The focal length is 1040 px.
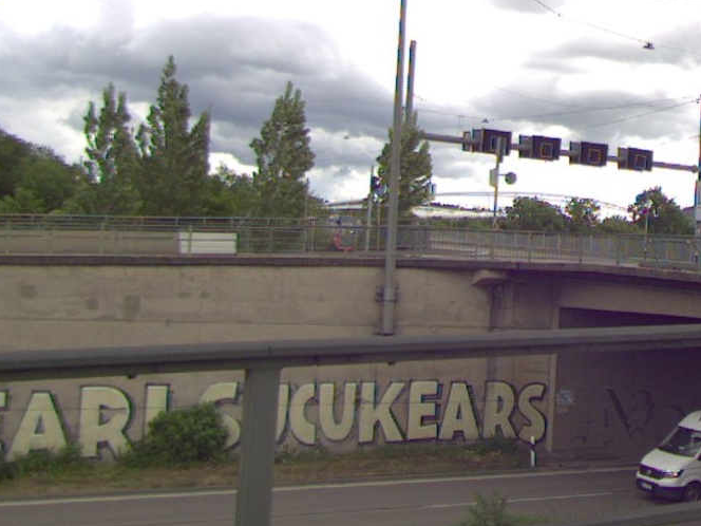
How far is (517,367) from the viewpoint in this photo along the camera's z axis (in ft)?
124

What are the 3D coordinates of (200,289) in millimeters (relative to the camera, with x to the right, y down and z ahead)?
(-4504, 782, 34100)

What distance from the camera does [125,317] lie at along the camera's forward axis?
33.5 meters

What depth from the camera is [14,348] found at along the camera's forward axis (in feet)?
107

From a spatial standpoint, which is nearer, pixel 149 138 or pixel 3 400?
pixel 3 400

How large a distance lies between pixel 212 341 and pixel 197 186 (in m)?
17.3

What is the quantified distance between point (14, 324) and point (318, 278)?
892cm

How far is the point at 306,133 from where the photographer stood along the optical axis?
155ft

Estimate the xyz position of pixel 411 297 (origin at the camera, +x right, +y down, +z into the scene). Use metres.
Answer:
(2.13, 1.14, 36.21)

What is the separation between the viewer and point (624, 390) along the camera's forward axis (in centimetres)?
3891

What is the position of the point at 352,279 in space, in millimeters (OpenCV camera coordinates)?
(139, 511, 35590)

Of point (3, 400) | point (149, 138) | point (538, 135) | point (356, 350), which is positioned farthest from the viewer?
point (538, 135)

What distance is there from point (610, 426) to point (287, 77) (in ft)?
67.7

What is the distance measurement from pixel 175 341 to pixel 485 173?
457 inches

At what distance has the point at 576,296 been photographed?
36.2 metres

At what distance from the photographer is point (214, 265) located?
3422 cm

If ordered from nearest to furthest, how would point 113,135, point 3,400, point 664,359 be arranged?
1. point 3,400
2. point 664,359
3. point 113,135

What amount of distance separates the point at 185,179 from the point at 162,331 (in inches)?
698

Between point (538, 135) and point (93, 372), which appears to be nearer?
point (93, 372)

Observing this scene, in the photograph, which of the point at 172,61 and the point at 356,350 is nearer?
the point at 356,350

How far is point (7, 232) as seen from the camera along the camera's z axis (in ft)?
127

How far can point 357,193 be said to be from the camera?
48.5 m

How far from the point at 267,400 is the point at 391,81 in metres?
10.8
